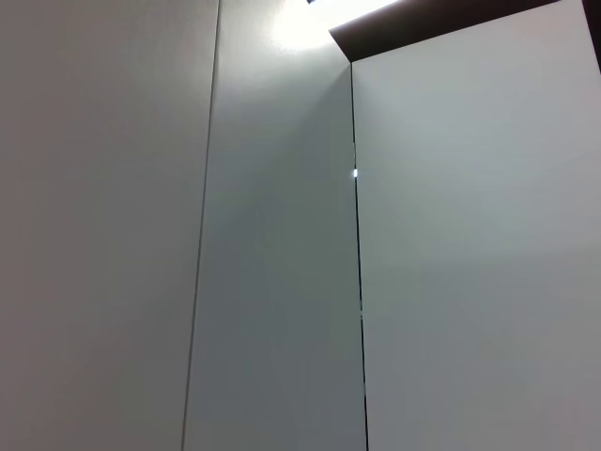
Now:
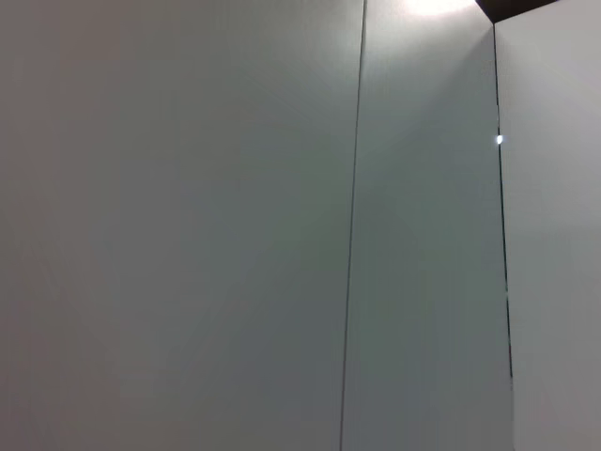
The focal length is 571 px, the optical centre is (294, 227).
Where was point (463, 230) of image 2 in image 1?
[320, 268]
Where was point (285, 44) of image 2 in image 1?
[123, 66]
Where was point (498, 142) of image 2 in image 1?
[354, 175]
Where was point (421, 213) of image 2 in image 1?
[277, 252]
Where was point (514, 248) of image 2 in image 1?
[369, 284]
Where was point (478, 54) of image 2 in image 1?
[336, 92]
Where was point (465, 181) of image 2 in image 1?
[322, 218]
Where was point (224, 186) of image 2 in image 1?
[35, 228]
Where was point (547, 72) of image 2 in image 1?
[399, 113]
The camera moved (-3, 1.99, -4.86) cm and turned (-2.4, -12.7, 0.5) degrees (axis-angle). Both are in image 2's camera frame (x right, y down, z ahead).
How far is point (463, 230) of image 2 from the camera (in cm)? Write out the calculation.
In image 1: (320, 268)
Lens distortion: small
With the camera's turn undone = (320, 268) rotated by (2.4, 12.7, -0.5) degrees = (450, 244)
Parallax in y = 244 - 230 = 14 px
Pixels from centre = 244 - 227 = 17 px
Depth = (focal length * move down - pixels from centre * move ahead) / parallax = (571 * 1.99 - 17 * (-4.86)) / 14 = (1136.29 - (-82.62)) / 14 = 1218.91 / 14 = 87.1 cm
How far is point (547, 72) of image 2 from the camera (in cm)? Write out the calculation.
In image 1: (399, 113)
Lens distortion: small
With the camera's turn undone = (399, 113) rotated by (2.4, 12.7, -0.5) degrees = (538, 77)
Parallax in x = 538 - 547 = -9 px, too small to triangulate
Depth by eye ≈ 102.7 cm
